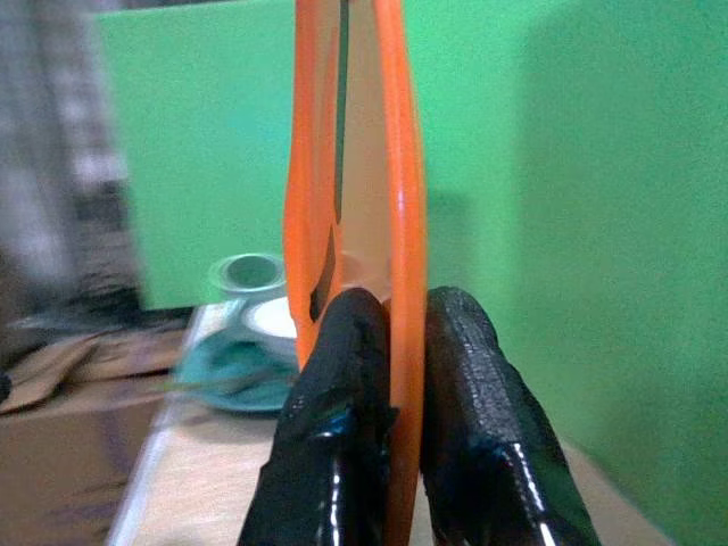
<question>Less than 6 inches from the camera: is that where the point at <152, 458> is?
(1) No (2) Yes</question>
<answer>1</answer>
<question>camera to the point at <404, 444> distance pls
(1) 1.7 inches (2) 2.6 inches</question>
<answer>2</answer>
<question>Which one is deeper in the image, the point at <454, 345> or the point at <628, 526>?
(1) the point at <628, 526> (2) the point at <454, 345></question>
<answer>1</answer>
